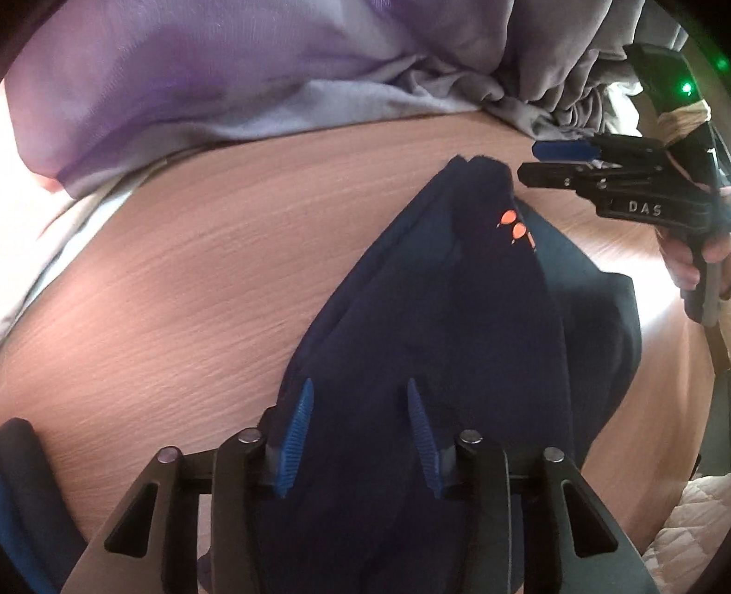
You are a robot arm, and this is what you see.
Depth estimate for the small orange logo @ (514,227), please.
The distance between the lens and the small orange logo @ (514,227) is 186 mm.
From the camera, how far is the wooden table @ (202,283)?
From the lens, the wooden table @ (202,283) is about 160 mm away.
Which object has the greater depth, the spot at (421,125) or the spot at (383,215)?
Between the spot at (421,125) and the spot at (383,215), the object deeper in the scene is the spot at (421,125).
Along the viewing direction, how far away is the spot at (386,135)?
The picture puts the spot at (386,135) at a depth of 246 mm.
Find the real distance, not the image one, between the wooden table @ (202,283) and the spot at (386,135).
The vector from the wooden table @ (202,283) to the spot at (386,135) has a length of 210 mm.
